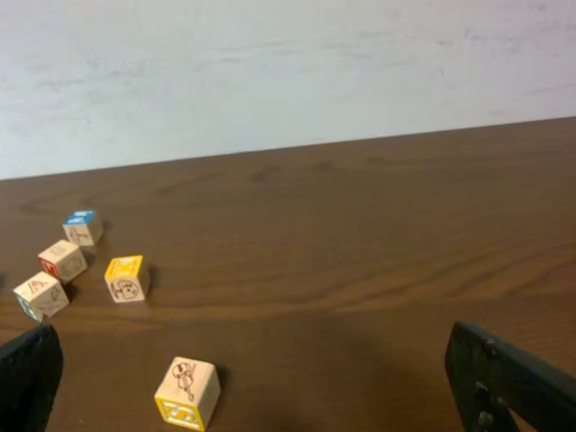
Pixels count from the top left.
Input: With view-space z negative in front of the camera, would the cream cube near (61, 259) or the small alphabet block near (190, 388) have a z of smaller magnitude? Answer the small alphabet block near (190, 388) or the cream cube near (61, 259). Answer in JSON.
Output: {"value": "the small alphabet block"}
Input: With x increasing rightward in the image, would sorting the list [the small alphabet block near (190, 388), the cream cube near (61, 259)] by descending x leave it unchanged? Answer in JSON.
Output: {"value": "yes"}
Input: Seen from the wrist camera, if the cream cube near (61, 259) were carried over to a box held by the gripper, which way would the cream cube near (61, 259) move, right or left? Answer in JSON.
Output: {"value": "right"}
